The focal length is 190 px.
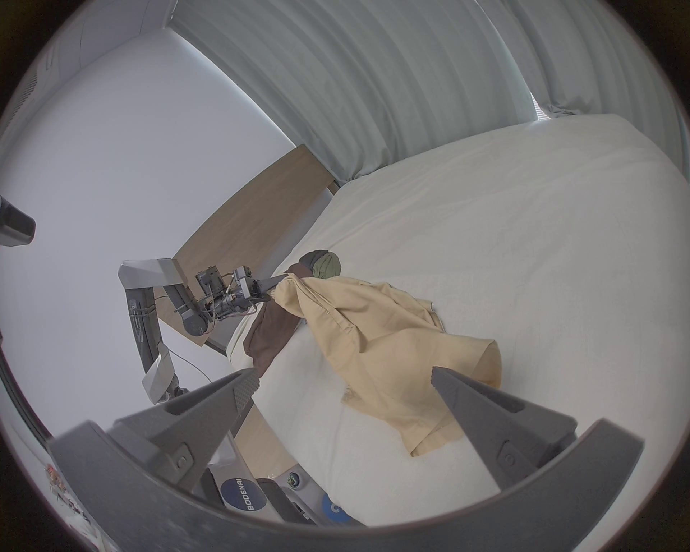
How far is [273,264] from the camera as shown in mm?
1126

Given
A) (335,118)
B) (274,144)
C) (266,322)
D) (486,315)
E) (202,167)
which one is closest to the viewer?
(486,315)

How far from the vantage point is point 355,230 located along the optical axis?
755 mm

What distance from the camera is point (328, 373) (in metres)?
0.392

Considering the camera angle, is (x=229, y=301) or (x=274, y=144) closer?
(x=229, y=301)

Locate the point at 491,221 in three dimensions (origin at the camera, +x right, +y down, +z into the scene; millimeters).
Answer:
(350, -132, 365)

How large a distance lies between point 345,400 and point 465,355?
0.252 m

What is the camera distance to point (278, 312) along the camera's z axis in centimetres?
62.0

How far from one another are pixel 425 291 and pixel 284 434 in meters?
0.459

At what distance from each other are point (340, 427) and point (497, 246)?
0.475 meters

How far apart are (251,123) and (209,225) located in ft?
2.903

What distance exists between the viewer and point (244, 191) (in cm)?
98.2

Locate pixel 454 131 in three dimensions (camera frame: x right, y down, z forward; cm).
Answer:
(61.7, -81.9, 79.3)

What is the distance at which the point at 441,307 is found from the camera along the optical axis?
0.328m

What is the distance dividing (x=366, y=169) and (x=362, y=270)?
1042 mm

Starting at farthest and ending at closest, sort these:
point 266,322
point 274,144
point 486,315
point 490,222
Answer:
point 274,144 → point 266,322 → point 490,222 → point 486,315

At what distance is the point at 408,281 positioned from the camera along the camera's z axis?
1.383ft

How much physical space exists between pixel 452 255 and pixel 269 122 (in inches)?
63.88

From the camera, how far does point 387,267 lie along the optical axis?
50.0 centimetres

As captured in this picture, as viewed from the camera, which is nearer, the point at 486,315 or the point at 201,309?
the point at 486,315

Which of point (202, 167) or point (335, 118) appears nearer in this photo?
point (202, 167)

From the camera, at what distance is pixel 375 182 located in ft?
3.404

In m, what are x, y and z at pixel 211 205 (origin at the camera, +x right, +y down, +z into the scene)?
(-0.798, -0.423, 0.926)
